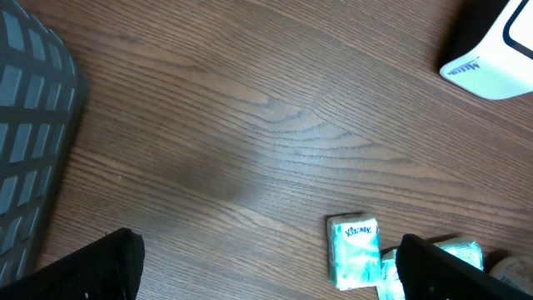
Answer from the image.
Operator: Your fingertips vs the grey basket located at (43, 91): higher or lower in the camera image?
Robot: Lower.
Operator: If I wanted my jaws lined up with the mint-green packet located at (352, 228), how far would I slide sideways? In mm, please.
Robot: Right: 90mm.
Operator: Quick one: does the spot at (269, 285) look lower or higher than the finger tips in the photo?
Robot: Lower.
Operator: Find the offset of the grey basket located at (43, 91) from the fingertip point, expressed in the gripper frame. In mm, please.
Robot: Left: 155mm; up: 28mm; forward: 114mm.
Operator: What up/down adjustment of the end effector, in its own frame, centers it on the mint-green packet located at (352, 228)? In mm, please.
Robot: Down: 127mm.
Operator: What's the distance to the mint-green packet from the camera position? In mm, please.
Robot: ~286mm.
